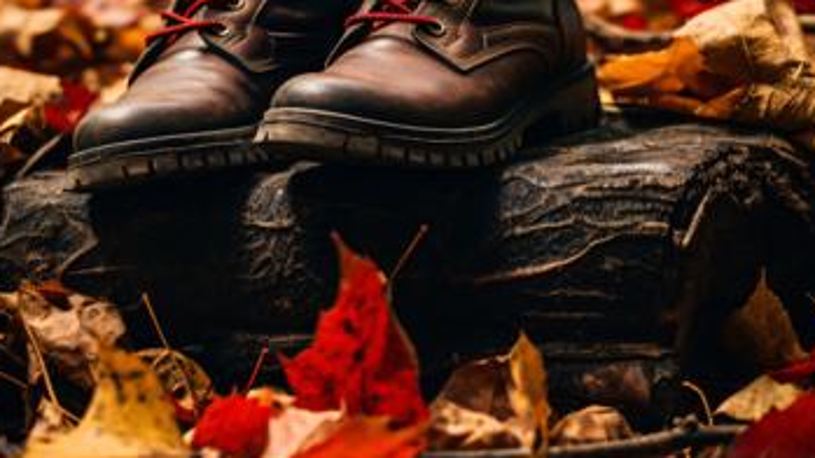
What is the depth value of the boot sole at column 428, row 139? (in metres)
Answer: Roughly 1.125 m.
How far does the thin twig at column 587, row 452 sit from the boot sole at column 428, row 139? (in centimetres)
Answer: Roughly 20.6 cm.
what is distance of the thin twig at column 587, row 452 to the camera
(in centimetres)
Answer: Roughly 103.4 cm.
